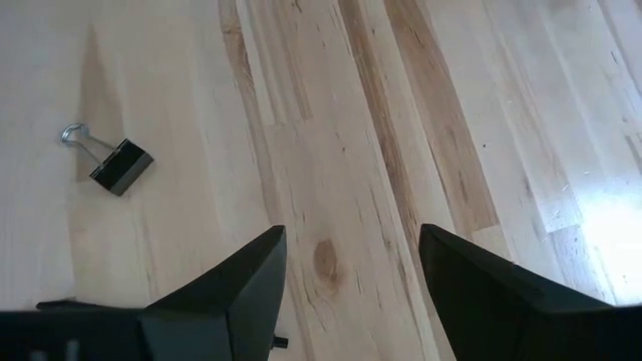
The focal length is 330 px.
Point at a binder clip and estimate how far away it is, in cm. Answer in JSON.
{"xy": [116, 171], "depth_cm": 20.2}
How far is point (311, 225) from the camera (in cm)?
23.5
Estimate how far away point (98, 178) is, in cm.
20.0
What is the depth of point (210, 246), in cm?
21.6
